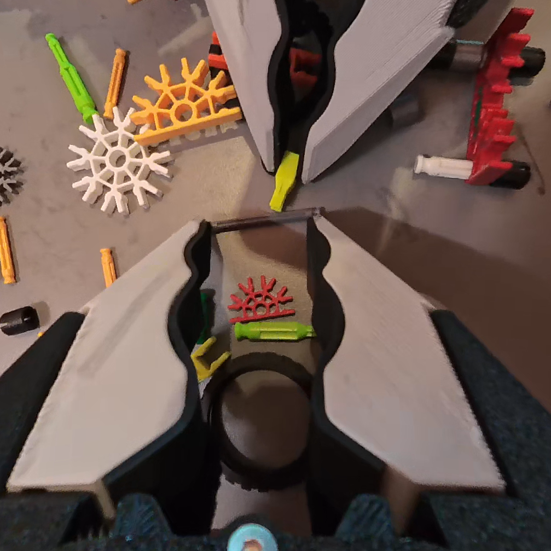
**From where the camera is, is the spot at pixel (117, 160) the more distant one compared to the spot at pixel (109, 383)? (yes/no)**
Yes

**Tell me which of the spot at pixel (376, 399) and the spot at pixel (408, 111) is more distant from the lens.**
The spot at pixel (408, 111)

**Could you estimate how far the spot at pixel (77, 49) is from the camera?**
Approx. 6.4 in

